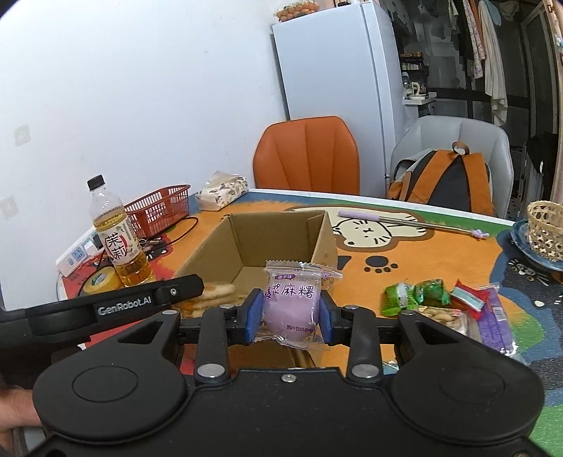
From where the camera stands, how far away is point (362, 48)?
90.5 centimetres

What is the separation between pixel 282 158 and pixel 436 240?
90.1 centimetres

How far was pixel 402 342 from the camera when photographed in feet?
0.254

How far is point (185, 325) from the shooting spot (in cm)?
8.6

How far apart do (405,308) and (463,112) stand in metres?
3.206

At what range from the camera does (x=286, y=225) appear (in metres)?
0.382

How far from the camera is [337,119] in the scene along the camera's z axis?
1.104m

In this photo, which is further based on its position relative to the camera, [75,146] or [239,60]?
[239,60]

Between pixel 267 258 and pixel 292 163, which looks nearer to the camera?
pixel 267 258

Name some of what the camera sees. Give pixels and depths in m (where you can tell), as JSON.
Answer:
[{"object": "peanut-looking packet", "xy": [443, 316]}, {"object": "white fridge", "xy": [338, 88], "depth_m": 1.064}, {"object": "small wicker basket", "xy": [545, 229]}, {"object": "purple wrapper", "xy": [493, 323], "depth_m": 0.214}, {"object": "purple mochi packet", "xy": [294, 306], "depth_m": 0.124}, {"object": "table mat", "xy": [405, 260], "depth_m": 0.392}]

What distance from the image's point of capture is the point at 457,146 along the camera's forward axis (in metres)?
0.672

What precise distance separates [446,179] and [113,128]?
1.055 meters

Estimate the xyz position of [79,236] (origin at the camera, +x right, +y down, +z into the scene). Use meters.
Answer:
(-0.635, 0.013, 0.614)

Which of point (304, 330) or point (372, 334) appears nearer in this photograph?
point (372, 334)

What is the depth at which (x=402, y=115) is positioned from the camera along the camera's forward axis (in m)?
1.210

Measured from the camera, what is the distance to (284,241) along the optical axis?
396 millimetres

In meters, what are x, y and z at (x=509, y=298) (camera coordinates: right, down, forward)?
(0.310, 0.093, 0.263)

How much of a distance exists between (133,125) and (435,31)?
3.575 meters
